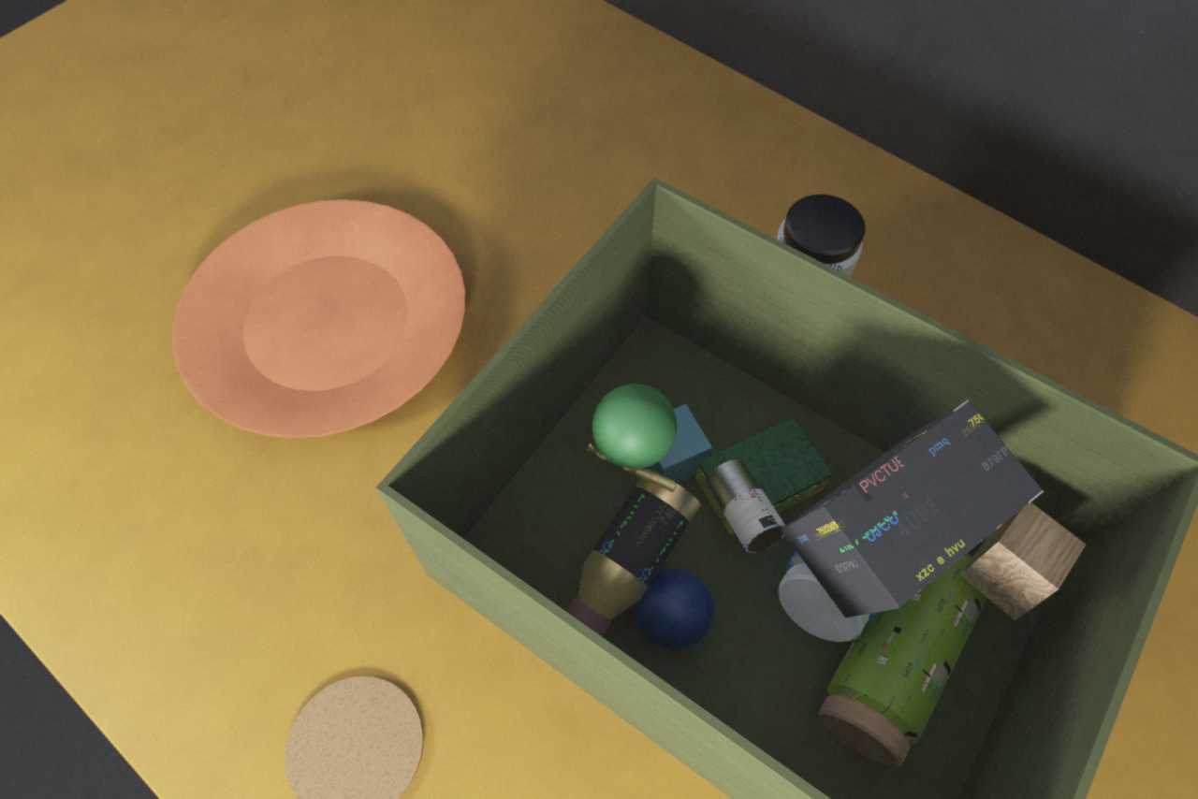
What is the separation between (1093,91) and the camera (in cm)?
68.3

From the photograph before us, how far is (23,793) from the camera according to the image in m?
1.399

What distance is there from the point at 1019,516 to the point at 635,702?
0.279 metres

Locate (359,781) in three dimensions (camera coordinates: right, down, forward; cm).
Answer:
(-16.2, 25.9, 57.0)

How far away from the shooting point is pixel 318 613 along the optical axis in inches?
24.80

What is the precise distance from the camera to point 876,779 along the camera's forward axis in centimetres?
57.2

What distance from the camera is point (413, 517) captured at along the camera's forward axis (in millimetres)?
496

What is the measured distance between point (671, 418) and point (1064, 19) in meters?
0.459

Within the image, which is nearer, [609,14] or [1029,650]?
[1029,650]

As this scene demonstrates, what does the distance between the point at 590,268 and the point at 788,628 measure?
11.86 inches

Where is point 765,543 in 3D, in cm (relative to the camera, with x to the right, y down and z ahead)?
(11.8, 10.2, 59.9)

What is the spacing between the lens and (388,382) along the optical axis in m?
0.715

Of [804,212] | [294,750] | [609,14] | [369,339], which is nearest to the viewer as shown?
[294,750]

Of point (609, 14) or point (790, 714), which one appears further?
point (609, 14)

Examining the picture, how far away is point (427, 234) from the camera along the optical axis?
78.2 cm

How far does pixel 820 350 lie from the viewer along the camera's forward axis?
25.29 inches

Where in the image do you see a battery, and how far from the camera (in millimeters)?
(745, 505), 595 millimeters

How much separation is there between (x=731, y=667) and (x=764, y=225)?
0.422m
